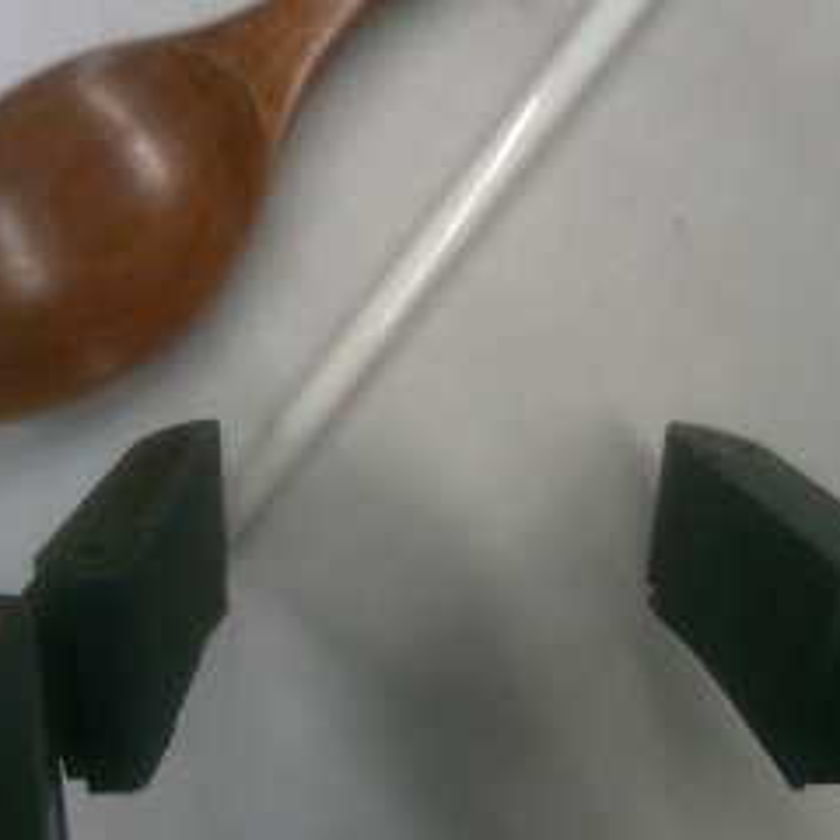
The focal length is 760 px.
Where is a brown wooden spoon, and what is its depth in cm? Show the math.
Pixel: (40, 253)
Opposite edges: (20, 89), (198, 310)
Apparent span = sqrt((198 - 20)^2 + (310 - 89)^2) = 284 px
Actual span: about 3.8 cm
Depth = focal length * actual span / apparent span = 760 * 3.8 / 284 = 10.2 cm
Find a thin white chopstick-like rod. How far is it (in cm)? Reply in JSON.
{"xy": [449, 225], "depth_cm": 11.1}
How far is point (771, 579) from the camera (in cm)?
6.9
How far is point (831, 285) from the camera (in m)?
0.108
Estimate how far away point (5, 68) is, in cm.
11.5
